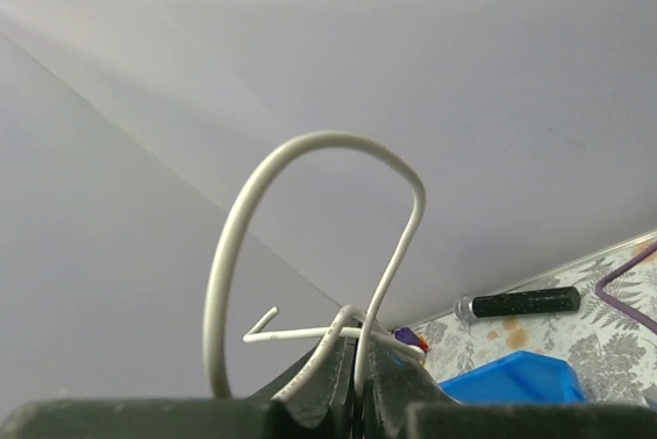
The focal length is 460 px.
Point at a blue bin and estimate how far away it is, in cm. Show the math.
Pixel: (523, 376)
Edges: (455, 377), (576, 377)
Span in pixels = 576 - 455 = 121 px
True span ≈ 16.1 cm
Distance from the camera = focal length · true span / span in pixels = 460 · 16.1 / 121 = 61.2 cm
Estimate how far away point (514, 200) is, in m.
0.766
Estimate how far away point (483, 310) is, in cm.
82.8
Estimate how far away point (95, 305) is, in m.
0.674
